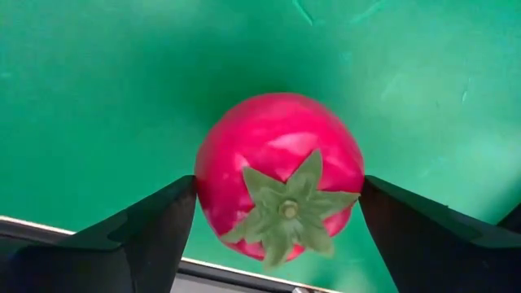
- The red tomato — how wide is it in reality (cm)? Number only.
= 6.3
